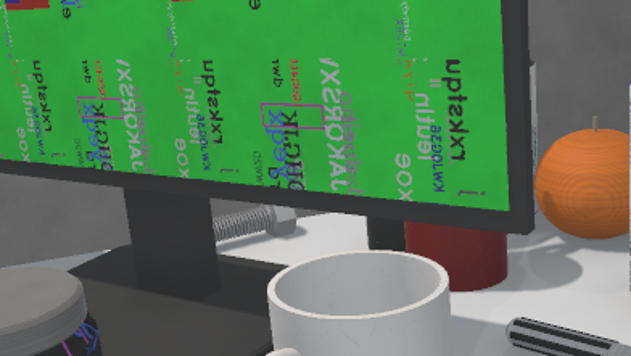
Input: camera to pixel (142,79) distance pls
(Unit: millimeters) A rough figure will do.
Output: 601
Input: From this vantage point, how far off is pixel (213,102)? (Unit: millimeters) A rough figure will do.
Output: 574
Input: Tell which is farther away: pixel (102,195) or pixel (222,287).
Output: pixel (102,195)
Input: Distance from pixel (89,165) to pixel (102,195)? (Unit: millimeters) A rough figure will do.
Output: 343
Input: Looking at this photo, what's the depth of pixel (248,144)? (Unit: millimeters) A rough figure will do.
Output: 567
